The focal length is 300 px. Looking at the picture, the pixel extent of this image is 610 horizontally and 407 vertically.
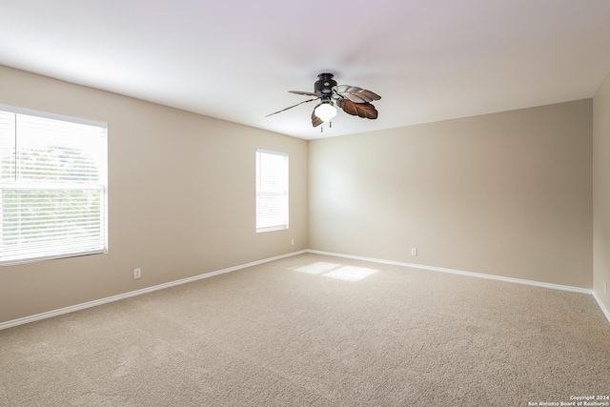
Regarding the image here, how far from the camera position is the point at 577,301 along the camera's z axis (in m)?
3.54

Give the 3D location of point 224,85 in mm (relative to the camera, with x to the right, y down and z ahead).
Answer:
(-895, -1313, 3342)

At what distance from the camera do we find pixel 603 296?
10.8ft

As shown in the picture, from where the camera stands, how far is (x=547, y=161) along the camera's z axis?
13.3 ft

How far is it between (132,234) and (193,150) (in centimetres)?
147

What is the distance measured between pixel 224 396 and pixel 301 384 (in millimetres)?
498

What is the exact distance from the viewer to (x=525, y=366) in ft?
7.19

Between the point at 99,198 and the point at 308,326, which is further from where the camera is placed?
the point at 99,198

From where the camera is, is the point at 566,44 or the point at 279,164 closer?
the point at 566,44

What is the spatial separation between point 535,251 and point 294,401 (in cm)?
406

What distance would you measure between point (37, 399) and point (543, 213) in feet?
18.1

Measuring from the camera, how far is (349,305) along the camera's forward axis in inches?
135

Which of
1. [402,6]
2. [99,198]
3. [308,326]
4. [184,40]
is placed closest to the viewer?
[402,6]

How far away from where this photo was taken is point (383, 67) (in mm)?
2875

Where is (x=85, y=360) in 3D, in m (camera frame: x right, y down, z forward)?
(-1.68, 1.20, 2.30)

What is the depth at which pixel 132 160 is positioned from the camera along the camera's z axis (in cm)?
376

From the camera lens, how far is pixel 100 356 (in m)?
2.36

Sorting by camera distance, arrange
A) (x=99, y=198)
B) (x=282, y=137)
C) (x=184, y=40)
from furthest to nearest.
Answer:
(x=282, y=137)
(x=99, y=198)
(x=184, y=40)

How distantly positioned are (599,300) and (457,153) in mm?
2496

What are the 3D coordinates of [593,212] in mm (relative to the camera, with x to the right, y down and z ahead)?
(3638, 108, 3795)

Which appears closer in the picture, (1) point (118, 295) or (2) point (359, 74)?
(2) point (359, 74)

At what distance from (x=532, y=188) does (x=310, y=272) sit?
11.2 feet

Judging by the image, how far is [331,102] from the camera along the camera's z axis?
10.3 ft
